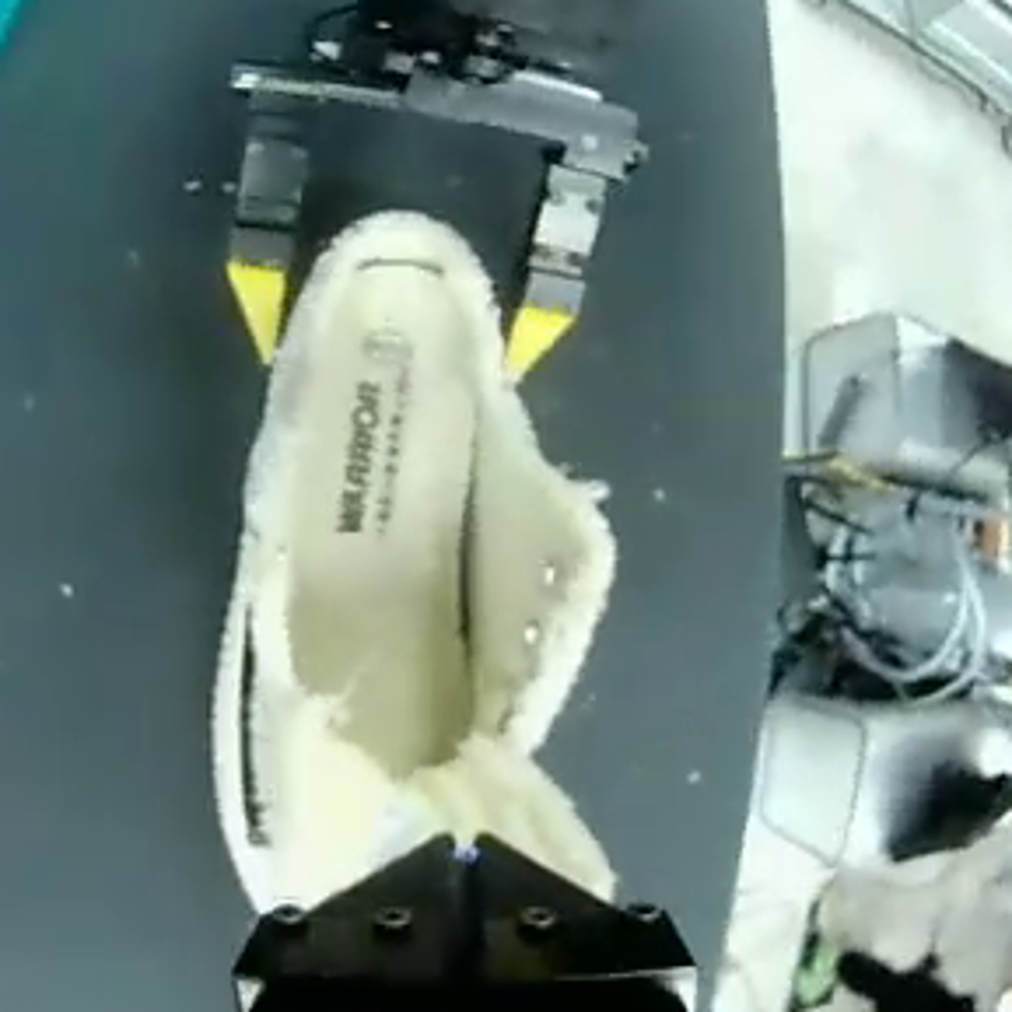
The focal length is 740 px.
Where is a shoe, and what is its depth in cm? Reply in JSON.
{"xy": [421, 586], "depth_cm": 24.8}
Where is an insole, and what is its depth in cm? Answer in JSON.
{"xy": [390, 393], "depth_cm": 24.5}
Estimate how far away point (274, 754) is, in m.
0.185
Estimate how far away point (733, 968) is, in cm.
122.3
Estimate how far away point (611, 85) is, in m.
0.286
